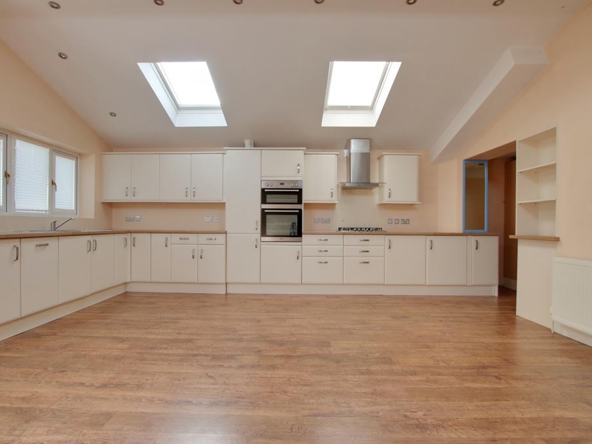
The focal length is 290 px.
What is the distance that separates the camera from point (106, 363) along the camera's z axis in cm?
199

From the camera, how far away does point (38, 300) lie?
2604mm

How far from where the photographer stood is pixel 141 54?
3192 millimetres

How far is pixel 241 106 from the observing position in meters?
3.95

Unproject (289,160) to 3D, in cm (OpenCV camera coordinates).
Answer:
(-11, -92, 431)

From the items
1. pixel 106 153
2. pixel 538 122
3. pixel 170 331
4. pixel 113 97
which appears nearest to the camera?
pixel 170 331

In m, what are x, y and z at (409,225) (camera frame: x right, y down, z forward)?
(1.90, 0.05, 4.93)

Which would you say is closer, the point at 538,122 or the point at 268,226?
the point at 538,122

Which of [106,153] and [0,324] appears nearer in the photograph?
[0,324]

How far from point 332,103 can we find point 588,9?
268 centimetres

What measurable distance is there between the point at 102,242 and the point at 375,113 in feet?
13.8

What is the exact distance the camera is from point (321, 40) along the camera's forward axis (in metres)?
3.09

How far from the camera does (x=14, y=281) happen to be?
2.38 m

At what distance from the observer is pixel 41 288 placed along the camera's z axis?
2.64 m

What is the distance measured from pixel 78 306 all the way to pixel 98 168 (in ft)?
7.57

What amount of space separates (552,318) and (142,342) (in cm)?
380

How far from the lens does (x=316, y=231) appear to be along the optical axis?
4653 mm

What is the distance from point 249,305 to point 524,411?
2696 mm

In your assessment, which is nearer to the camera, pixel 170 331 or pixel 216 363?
pixel 216 363

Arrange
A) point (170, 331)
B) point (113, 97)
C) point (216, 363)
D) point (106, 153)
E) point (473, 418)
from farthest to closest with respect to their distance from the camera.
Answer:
1. point (106, 153)
2. point (113, 97)
3. point (170, 331)
4. point (216, 363)
5. point (473, 418)

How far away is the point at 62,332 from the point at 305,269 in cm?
285

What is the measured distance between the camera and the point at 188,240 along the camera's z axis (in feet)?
13.7

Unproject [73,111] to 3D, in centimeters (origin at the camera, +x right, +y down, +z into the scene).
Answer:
(-318, -158, 393)
